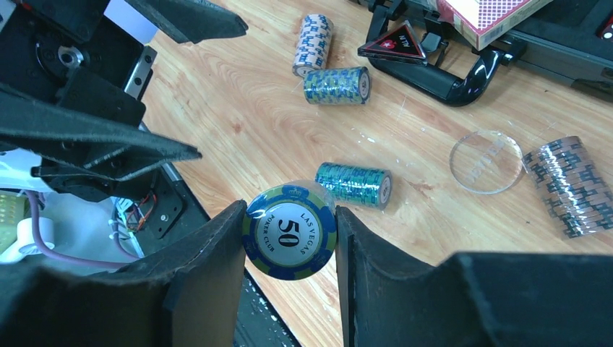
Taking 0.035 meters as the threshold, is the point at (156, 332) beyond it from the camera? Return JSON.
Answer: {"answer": true}
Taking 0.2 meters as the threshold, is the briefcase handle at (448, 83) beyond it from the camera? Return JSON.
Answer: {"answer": true}
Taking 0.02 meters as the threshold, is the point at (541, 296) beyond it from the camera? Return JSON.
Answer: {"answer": true}
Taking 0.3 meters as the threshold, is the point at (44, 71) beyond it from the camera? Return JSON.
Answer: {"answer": false}
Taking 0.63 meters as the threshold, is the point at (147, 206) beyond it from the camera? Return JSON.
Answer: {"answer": false}
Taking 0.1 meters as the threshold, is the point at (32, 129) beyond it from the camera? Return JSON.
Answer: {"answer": true}
